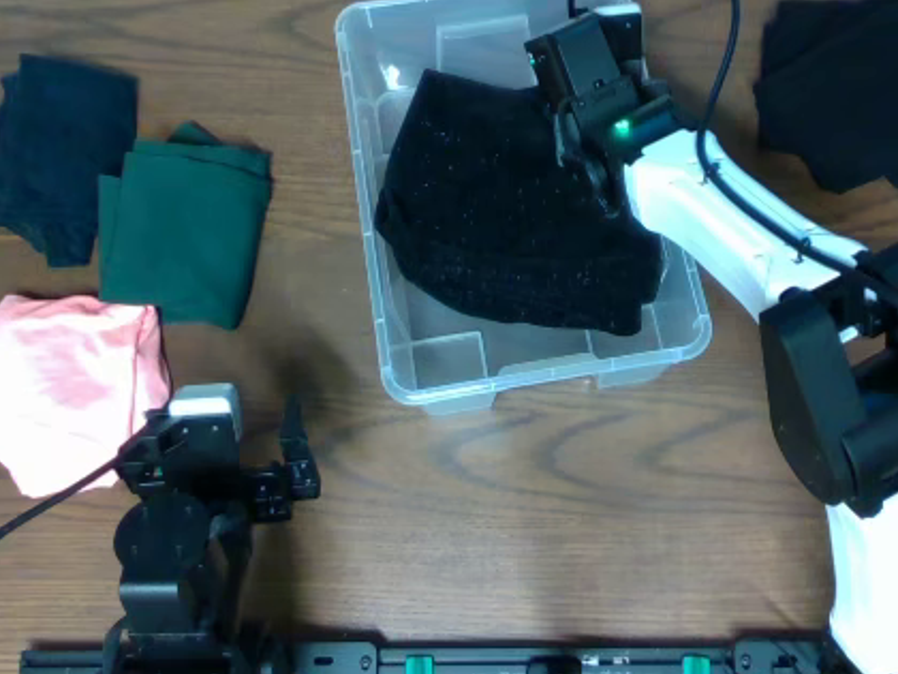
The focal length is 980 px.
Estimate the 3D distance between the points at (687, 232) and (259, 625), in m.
0.415
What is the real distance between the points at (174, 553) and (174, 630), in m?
0.052
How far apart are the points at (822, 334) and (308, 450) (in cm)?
38.9
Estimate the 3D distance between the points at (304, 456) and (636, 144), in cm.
33.3
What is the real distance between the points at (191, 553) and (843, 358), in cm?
39.0
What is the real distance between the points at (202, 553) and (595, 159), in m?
0.364
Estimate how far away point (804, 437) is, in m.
0.541
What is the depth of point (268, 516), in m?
0.738
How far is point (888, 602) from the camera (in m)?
0.620
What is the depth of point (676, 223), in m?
0.640
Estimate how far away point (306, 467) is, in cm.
72.9
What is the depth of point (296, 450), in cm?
72.4
